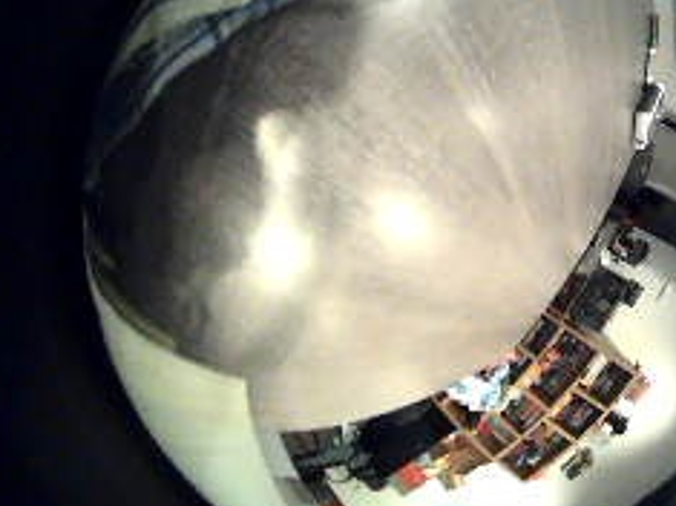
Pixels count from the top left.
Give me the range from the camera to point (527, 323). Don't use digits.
Thirty-four centimetres.
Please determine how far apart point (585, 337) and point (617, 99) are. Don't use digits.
One hundred ninety-two centimetres.
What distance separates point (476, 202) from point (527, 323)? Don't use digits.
Forty-three centimetres.
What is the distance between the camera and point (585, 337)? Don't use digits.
Eighty-nine centimetres.
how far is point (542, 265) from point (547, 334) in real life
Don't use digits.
One hundred ninety-eight centimetres.
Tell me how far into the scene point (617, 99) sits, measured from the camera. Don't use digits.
Six centimetres.
